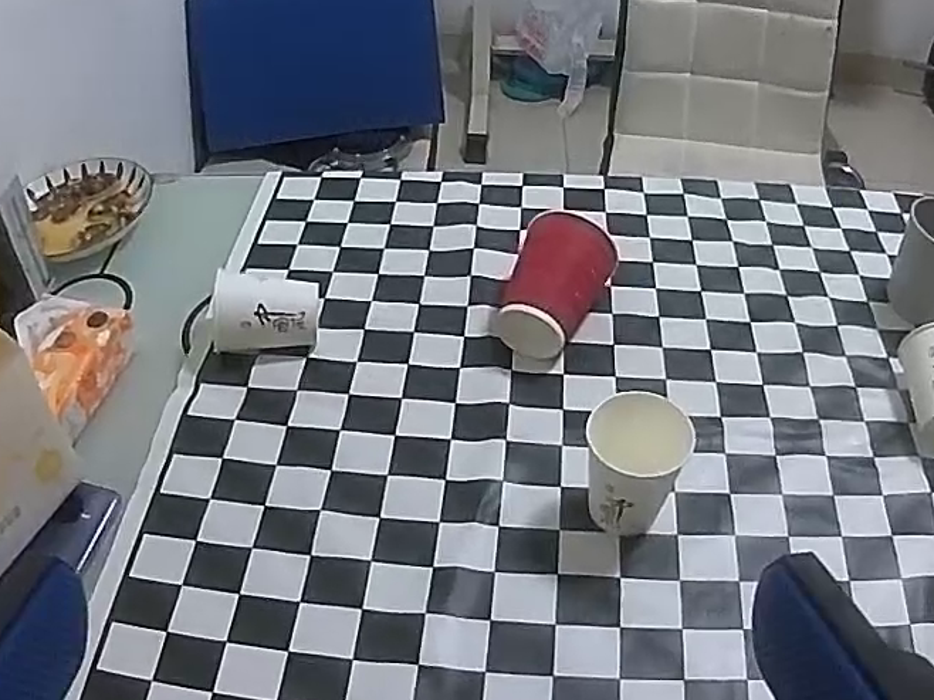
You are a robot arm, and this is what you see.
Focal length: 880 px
Does the red paper cup at [557, 271] measure narrower than 6.8 inches? True or false?
true
To get to the white paper cup at [263, 314], does the snack bowl at [88, 208] need to travel up or down in the frame?
down
I need the snack bowl at [88, 208] at the red paper cup at [557, 271]. Do I move it left or right in the picture?
right
right or left: where does the white paper cup at [263, 314] have to go to get to the red paper cup at [557, 271]?
right
